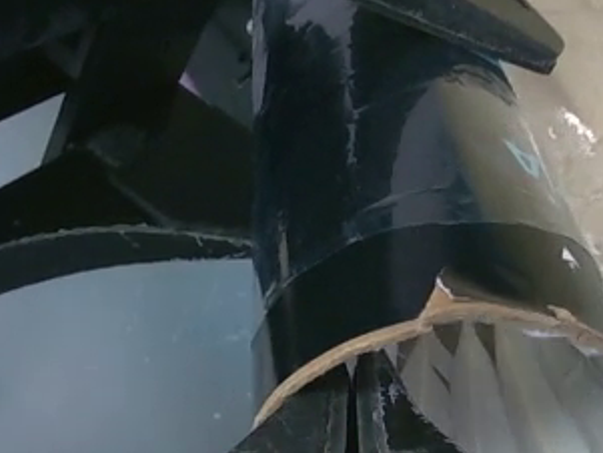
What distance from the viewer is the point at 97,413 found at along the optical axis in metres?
0.576

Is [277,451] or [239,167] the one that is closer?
[277,451]

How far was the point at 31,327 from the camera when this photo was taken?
0.622 m

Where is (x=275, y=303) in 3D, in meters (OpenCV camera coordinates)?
(-0.004, 0.013, 0.132)

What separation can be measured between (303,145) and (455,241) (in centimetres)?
4.3

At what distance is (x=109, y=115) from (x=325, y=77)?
0.072m

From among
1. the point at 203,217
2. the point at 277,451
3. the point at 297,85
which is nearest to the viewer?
the point at 277,451

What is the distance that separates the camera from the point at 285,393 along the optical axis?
4.53 inches

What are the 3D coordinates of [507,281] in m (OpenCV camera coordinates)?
(0.030, 0.008, 0.112)

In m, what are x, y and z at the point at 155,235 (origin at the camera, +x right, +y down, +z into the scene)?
(-0.035, 0.002, 0.192)

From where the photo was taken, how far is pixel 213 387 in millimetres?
502

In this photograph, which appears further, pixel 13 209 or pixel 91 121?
pixel 91 121

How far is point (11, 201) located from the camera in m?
0.180

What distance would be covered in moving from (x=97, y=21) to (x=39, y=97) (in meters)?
0.035

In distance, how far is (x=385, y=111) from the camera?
0.146 metres

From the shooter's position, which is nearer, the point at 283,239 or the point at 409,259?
the point at 409,259

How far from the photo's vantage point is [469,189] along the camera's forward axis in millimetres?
128

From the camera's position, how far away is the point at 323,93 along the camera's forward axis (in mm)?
158

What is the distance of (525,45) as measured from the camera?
170 mm

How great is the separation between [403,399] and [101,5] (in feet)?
0.356

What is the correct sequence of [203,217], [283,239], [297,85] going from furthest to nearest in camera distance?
1. [203,217]
2. [297,85]
3. [283,239]

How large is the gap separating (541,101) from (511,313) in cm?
28.6

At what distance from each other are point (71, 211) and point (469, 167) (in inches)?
3.76
